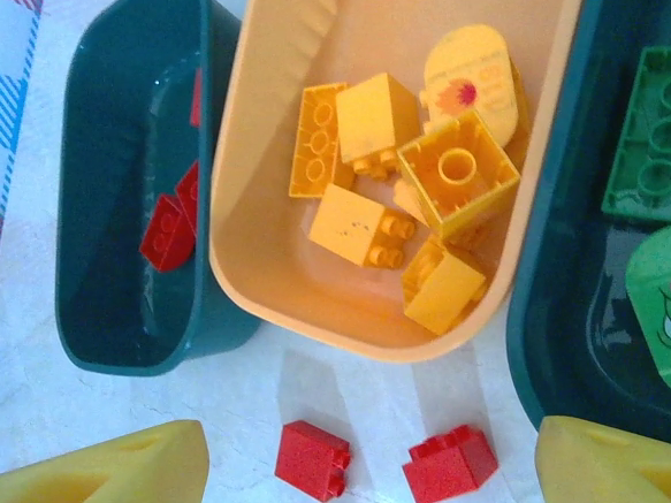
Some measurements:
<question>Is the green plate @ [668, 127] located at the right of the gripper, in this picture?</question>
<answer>Yes</answer>
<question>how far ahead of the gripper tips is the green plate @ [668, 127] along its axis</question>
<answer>108 mm.</answer>
